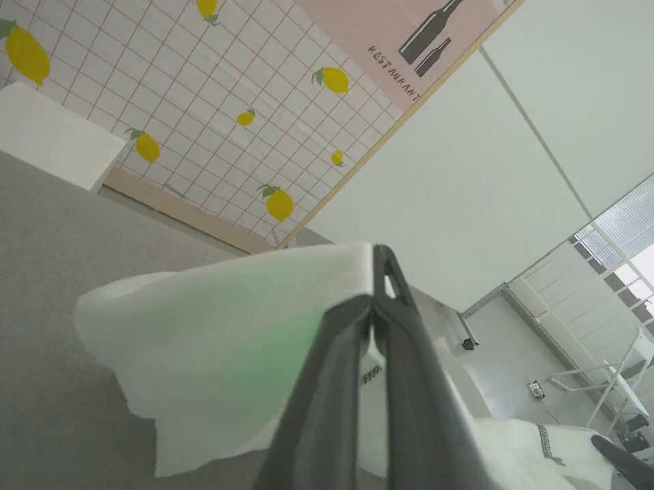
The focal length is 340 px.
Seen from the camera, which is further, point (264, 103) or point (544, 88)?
point (544, 88)

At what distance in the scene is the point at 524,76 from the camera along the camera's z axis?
976 mm

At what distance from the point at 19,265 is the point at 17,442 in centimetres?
12.4

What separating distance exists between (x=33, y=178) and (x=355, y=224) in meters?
1.048

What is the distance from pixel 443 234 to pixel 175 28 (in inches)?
44.86

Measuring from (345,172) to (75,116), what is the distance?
0.616m

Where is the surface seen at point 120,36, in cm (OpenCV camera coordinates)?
(-41.0, -41.5, 66.7)

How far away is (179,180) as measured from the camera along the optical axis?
2.922 ft

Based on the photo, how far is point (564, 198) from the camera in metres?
1.334

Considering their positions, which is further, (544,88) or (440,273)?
(440,273)

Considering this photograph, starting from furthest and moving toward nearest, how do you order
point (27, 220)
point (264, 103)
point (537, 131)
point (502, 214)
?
point (502, 214), point (537, 131), point (264, 103), point (27, 220)

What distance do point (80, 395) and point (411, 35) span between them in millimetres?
827

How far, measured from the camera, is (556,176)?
49.18 inches

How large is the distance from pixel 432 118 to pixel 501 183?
0.432 metres

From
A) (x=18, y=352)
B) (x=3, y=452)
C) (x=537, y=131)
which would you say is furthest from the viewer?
(x=537, y=131)

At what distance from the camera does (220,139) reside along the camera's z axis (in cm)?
82.7

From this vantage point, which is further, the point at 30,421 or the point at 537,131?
the point at 537,131

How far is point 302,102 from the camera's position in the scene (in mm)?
785

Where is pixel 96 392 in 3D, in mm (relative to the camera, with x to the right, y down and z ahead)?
(-156, 100, 238)

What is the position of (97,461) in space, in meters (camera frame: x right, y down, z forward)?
(-0.142, 0.134, 0.216)

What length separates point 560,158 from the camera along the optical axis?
3.918 ft

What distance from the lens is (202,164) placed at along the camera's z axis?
867 mm

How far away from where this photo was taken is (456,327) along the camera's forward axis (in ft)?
6.161
